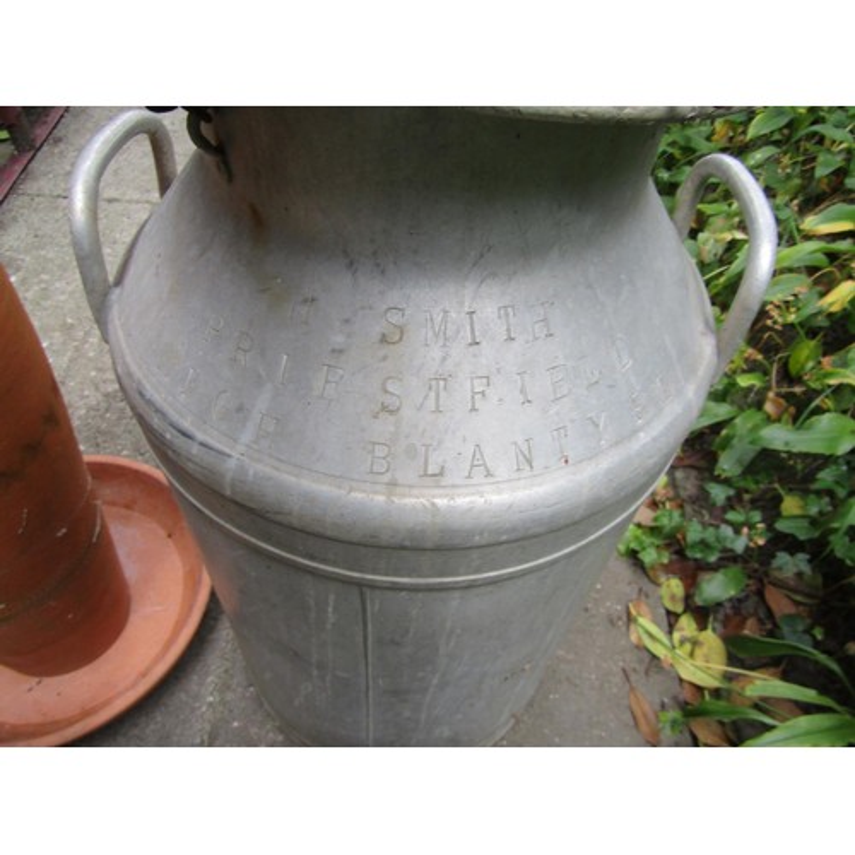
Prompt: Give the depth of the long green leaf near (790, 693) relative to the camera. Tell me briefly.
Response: It's about 93.4 centimeters away.

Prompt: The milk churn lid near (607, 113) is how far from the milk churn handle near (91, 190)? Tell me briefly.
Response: I get 32.4 centimeters.

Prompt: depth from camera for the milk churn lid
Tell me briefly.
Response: Its depth is about 47.3 centimeters.

